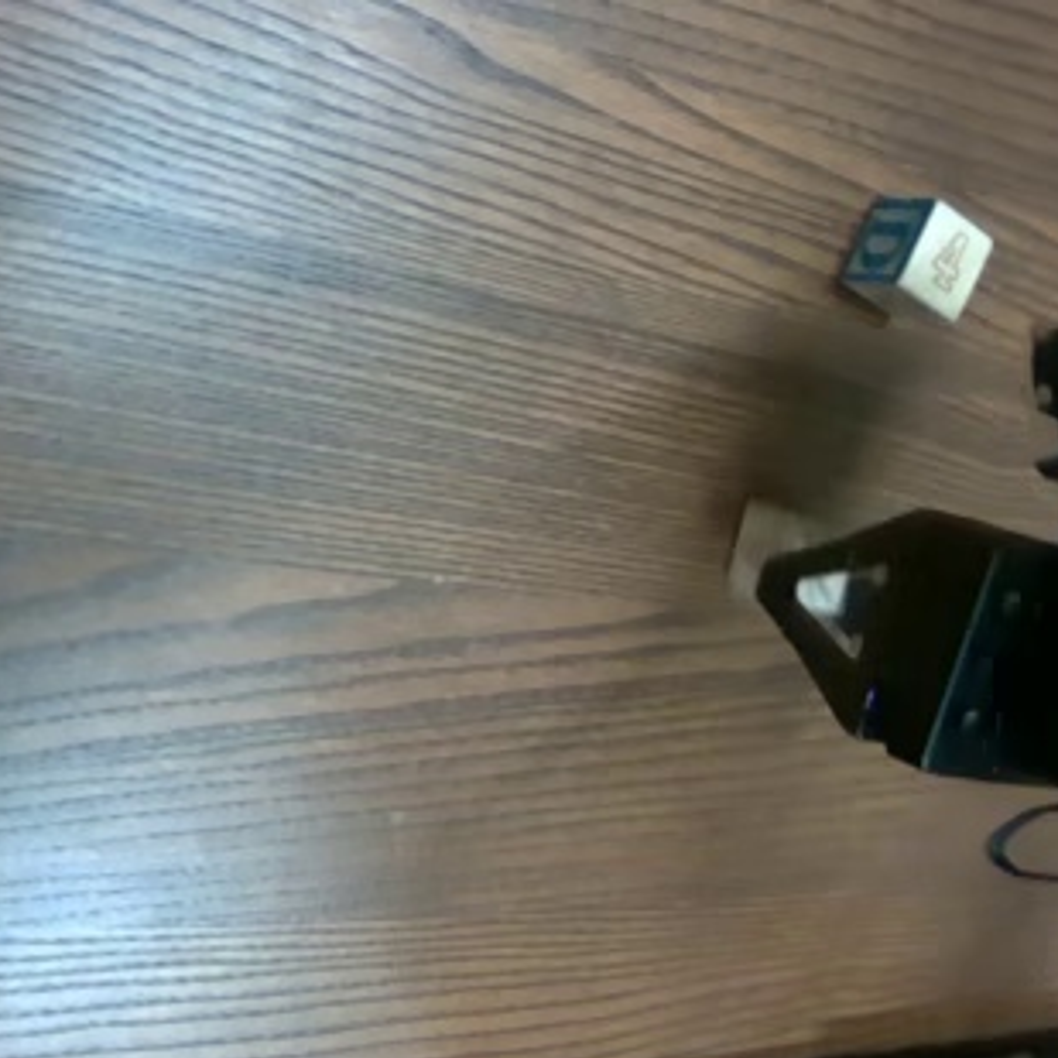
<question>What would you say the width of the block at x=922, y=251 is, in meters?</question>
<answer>0.042 m</answer>
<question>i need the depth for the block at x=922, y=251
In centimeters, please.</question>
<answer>35.6 cm</answer>
